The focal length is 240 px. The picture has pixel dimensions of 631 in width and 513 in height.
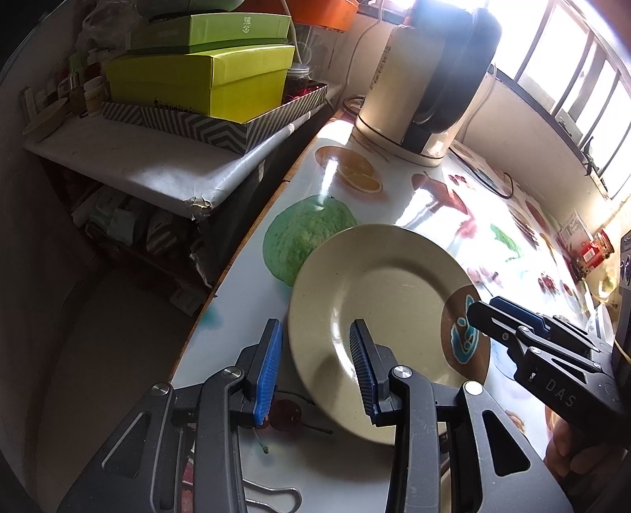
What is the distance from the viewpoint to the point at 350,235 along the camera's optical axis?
160mm

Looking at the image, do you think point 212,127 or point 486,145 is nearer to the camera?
point 212,127

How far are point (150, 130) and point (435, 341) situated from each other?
1.230 feet

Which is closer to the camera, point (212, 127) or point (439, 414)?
point (439, 414)

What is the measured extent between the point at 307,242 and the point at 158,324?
0.672 m

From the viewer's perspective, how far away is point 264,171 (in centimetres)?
31.0

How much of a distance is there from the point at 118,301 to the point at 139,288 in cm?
9.2

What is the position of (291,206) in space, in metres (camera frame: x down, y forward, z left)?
(-0.045, 0.187, 0.018)

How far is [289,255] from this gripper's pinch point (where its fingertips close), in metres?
0.055

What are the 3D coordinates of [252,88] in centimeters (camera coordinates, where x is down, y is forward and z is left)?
(-20.1, 21.7, 6.9)

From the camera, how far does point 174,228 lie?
393 millimetres

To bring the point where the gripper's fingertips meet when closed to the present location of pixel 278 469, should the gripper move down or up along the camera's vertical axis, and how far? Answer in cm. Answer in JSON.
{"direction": "down", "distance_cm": 7.4}

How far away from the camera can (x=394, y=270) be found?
16.5 cm

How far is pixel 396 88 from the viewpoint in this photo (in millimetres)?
221

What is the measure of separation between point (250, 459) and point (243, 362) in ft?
0.213

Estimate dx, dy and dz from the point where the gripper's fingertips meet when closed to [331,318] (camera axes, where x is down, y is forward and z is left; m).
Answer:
(-0.004, 0.005, -0.010)

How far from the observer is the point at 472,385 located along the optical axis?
0.202 ft

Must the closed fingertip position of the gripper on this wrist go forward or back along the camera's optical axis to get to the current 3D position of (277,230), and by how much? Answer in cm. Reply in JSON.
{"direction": "forward", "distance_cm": 4.1}

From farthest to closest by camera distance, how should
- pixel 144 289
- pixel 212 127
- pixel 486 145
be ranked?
pixel 144 289
pixel 486 145
pixel 212 127

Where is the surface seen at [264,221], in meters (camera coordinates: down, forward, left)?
(-0.032, 0.175, 0.036)

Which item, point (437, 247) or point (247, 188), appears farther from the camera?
point (247, 188)

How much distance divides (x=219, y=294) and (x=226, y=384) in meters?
0.077

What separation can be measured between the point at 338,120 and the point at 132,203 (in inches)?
17.13

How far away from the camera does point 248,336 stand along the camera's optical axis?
5.13 inches

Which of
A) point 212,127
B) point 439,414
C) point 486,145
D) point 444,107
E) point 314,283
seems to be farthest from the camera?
point 486,145

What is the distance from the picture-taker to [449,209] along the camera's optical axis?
0.798 ft

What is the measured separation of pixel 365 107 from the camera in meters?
0.278
